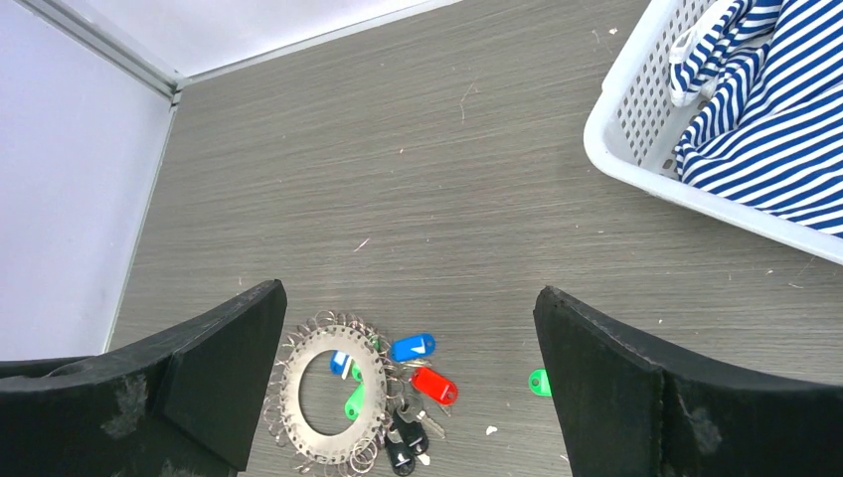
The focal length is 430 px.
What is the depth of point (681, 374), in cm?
7.2
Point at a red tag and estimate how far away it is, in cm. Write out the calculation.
Position in the image: (428, 382)
Edge pixels: (413, 373), (456, 399)
Size in pixels = sqrt((456 - 413)**2 + (399 - 373)**2) = 50 px
Physical size ~ 4.7 cm
Depth = focal length * physical size / size in pixels = 430 * 4.7 / 50 = 40.4 cm
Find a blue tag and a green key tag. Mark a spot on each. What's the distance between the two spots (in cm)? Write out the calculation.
Blue tag: at (417, 347), depth ~ 42.7 cm
Green key tag: at (355, 399), depth ~ 43.7 cm
Difference across the image ~ 8.4 cm
Depth difference = 43.7 - 42.7 = 1.0 cm
Straight-line distance = sqrt(difference across the image**2 + depth difference**2) = sqrt(8.4**2 + 1.0**2) = 8.5 cm
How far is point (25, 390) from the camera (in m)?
0.054
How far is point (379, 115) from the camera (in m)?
0.551
